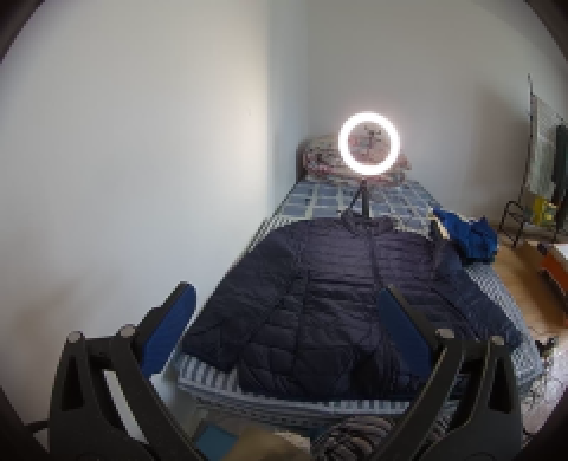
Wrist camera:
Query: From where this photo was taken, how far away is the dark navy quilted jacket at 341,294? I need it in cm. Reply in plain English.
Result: 54.0 cm.
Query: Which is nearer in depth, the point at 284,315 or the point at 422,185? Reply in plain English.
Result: The point at 284,315, by the look of it.
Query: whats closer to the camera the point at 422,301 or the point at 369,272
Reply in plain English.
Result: the point at 422,301
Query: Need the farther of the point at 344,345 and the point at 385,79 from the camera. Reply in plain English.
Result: The point at 385,79 is further away.
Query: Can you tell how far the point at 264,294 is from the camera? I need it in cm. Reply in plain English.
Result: Its depth is about 53.6 cm.
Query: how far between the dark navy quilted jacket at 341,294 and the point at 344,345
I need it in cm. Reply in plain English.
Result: 17.3 cm or so.
